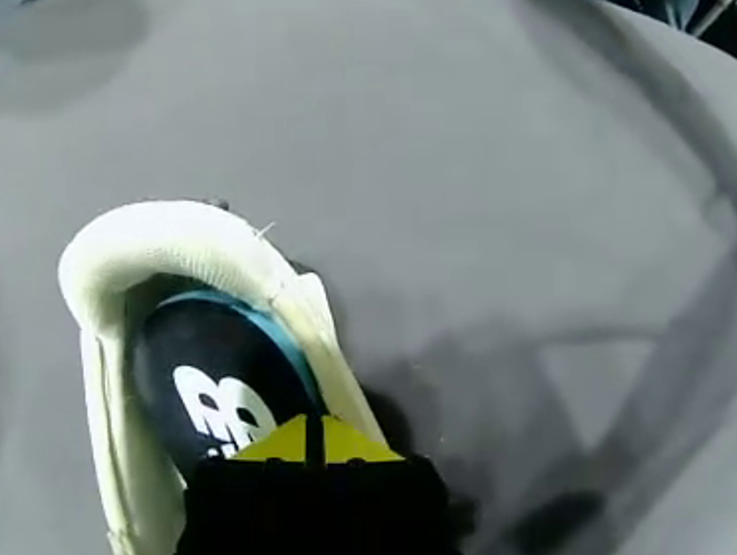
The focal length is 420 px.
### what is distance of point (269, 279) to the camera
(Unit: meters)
0.099 m

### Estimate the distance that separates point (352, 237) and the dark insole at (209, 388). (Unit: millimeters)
112 mm

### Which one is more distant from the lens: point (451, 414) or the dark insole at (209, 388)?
point (451, 414)

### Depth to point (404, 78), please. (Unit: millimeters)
237 mm

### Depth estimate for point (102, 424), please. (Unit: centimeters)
10.0 cm

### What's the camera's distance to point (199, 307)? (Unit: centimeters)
10.5 cm

